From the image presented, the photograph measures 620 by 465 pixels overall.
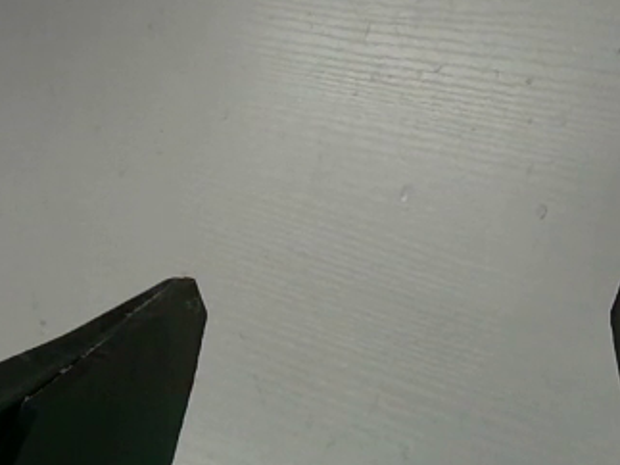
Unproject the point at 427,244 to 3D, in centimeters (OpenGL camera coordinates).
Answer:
(4.4, -0.5, -28.2)

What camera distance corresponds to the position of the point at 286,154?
30.9 centimetres

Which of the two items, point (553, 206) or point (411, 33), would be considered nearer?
point (553, 206)

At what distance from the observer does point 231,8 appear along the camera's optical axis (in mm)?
329

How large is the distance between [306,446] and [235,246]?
0.083 metres

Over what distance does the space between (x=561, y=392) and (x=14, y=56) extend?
28.7 centimetres

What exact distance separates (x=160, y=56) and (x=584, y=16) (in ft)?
0.595

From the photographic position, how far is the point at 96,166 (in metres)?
0.342

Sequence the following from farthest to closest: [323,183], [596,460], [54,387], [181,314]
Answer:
1. [323,183]
2. [596,460]
3. [181,314]
4. [54,387]

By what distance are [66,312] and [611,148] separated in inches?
9.16

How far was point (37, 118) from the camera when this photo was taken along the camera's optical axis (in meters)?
0.358

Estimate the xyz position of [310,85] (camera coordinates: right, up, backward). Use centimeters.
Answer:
(0.0, 6.0, -30.9)

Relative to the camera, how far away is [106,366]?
0.110 m

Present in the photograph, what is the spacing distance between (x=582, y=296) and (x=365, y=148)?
0.100 metres

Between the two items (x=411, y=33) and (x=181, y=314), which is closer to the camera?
(x=181, y=314)

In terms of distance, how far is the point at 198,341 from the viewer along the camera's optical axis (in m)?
0.158

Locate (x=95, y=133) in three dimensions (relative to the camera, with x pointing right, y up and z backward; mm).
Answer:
(-94, 44, -345)

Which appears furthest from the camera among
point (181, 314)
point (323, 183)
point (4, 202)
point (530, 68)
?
point (4, 202)

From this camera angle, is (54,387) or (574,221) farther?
(574,221)

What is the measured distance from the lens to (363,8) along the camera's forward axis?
306mm

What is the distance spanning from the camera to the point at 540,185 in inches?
10.61

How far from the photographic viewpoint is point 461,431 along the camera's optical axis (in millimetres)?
268

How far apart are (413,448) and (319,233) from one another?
0.088 m
